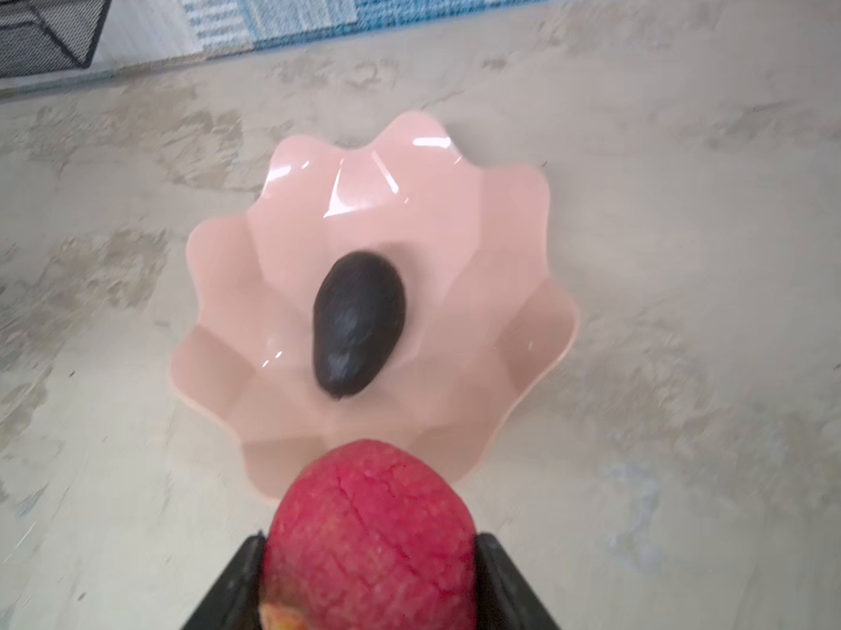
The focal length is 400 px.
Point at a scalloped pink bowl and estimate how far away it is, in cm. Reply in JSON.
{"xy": [397, 197], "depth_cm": 32.5}
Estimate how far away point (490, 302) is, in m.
0.277
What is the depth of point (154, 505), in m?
0.295
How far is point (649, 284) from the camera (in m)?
0.281
